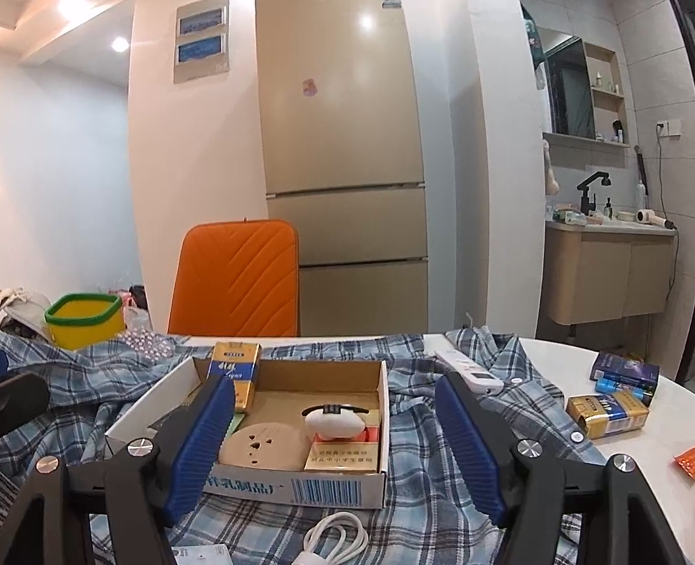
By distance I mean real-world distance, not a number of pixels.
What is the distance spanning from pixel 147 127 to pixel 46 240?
1503 mm

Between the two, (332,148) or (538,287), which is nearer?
(332,148)

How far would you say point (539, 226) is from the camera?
1168 mm

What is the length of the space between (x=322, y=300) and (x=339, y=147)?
0.513 metres

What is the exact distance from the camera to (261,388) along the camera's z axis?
0.400m

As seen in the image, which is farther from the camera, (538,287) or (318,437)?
(538,287)

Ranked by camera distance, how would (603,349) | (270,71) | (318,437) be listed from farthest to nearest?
(603,349) → (270,71) → (318,437)

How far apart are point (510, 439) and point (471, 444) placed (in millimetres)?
11

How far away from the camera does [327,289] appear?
118.4 cm

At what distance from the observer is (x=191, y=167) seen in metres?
1.577

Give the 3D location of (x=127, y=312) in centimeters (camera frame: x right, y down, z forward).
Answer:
(-169.8, 23.1, 232.2)

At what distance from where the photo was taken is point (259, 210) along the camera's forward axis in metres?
1.626

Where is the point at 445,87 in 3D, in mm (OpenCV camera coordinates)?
(481, -940, 1467)

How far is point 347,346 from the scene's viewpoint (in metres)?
0.519

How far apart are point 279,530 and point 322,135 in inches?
42.23

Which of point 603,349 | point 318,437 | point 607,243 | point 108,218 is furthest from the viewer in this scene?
point 108,218

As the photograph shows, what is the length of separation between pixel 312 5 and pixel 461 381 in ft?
4.253

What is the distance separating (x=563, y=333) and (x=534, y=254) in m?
0.766

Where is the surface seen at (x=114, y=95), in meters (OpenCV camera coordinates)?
(-2.289, -1.871, 2.543)

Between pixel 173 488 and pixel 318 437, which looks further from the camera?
pixel 318 437

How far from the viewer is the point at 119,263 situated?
2894 millimetres

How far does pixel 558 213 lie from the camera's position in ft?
3.953

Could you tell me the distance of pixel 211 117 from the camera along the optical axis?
1.510m
